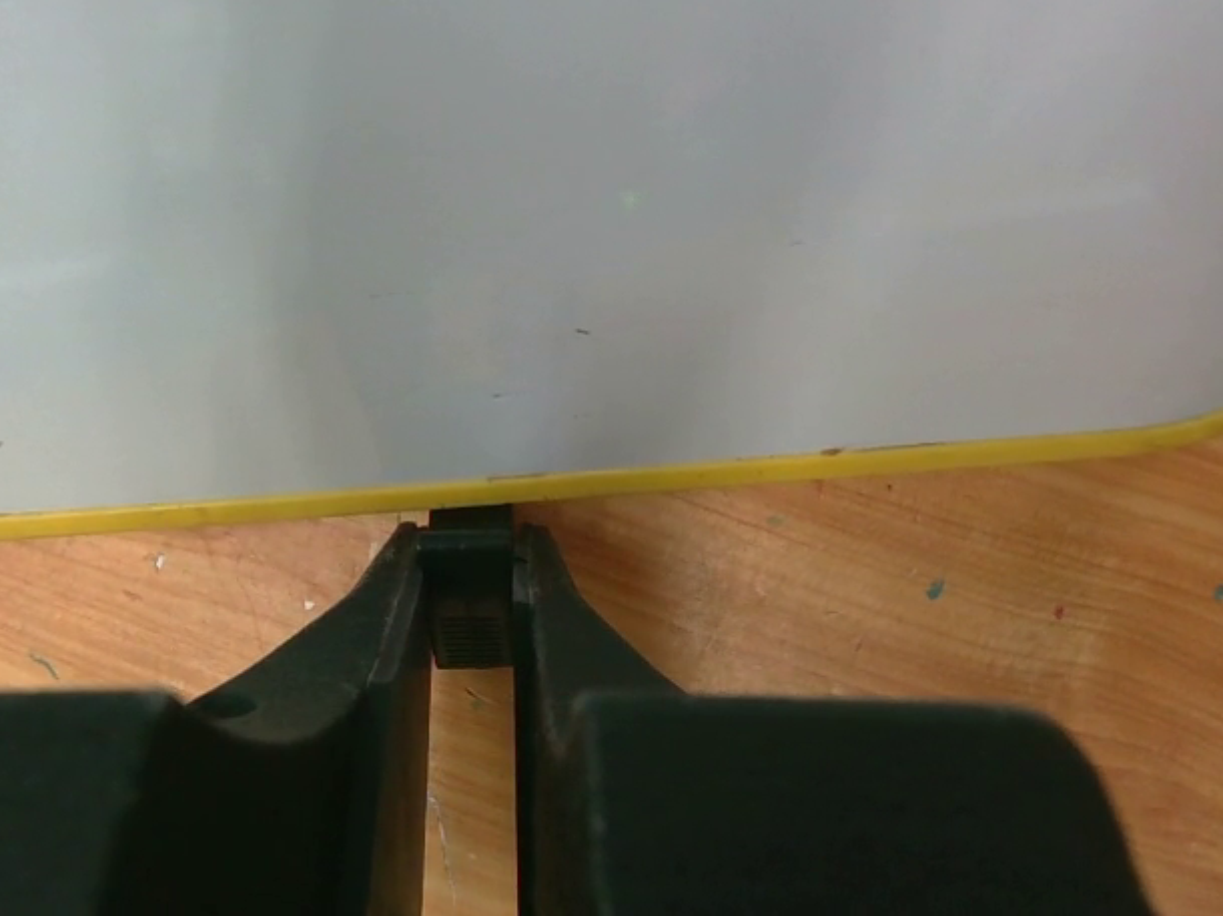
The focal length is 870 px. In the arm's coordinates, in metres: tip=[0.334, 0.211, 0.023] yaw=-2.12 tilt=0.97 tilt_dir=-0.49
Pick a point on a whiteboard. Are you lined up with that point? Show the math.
Whiteboard: pixel (263, 227)
Where the gripper would land if lowered straight down: (479, 547)
Gap right in the image ≈ -0.038 m
Gap up in the image ≈ 0.056 m
Image right, in the arm's axes = (cos(yaw), sin(yaw)) = (cos(-2.12), sin(-2.12)) = (-0.522, -0.853)
Image up, in the arm's axes = (-sin(yaw), cos(yaw)) = (0.853, -0.522)
Move = gap right · image right + gap up · image up = -0.038 · (-0.522, -0.853) + 0.056 · (0.853, -0.522) = (0.068, 0.003) m
Goal = tip + move = (0.334, 0.211) + (0.068, 0.003) = (0.402, 0.214) m
Length of the move = √(0.068² + 0.003²) = 0.068 m
Lined up (within 0.02 m)? 0.068 ≥ 0.02, so no
